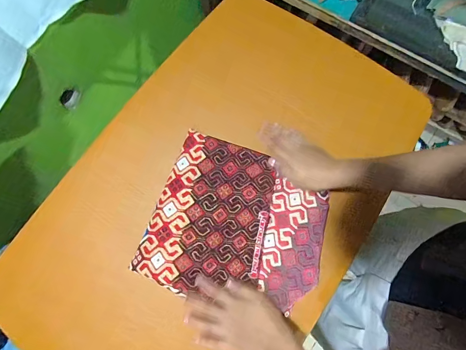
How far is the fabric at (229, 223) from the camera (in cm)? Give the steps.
Endpoints: (158, 199), (320, 271)
Physical size ≈ 28.5 cm
Size in the image = √((320 − 158)² + (271 − 199)²) = 177 px
Focal length ≈ 300 px
Distance = focal length × physical size ÷ size in the image = 300 × 28.5 ÷ 177 = 48.3 cm
